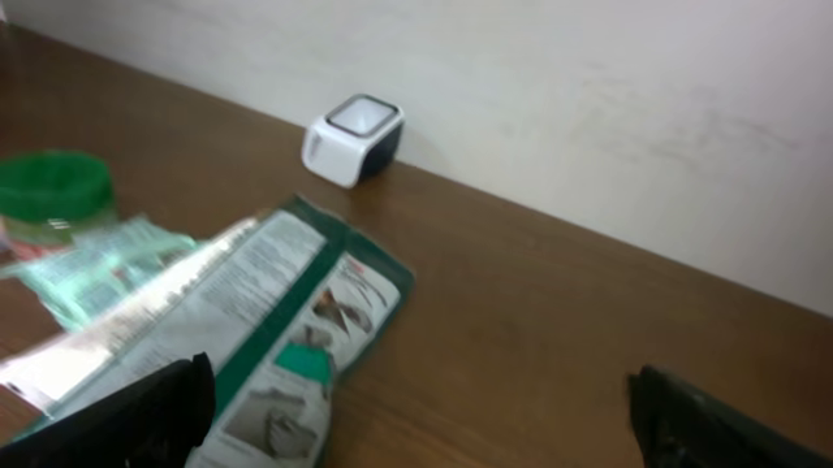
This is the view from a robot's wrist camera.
Prompt: Seen from the camera, does reaching the green-lidded jar from its left put the hand between the green packet near <284, 312> and the green-lidded jar?
Response: no

Prompt: Split the photo with one vertical cut so the green packet near <284, 312> and the green-lidded jar land in different parts: is the green-lidded jar in the left or right part?
Response: left

Prompt: Sorting by position in the frame with the lowest in the image listed first, which of the green packet near <284, 312> or the green-lidded jar comes first?
Response: the green packet

Prompt: When a scanner sweeps this picture from top to bottom, does it reach the green packet near <284, 312> earlier than the green-lidded jar?
Response: no

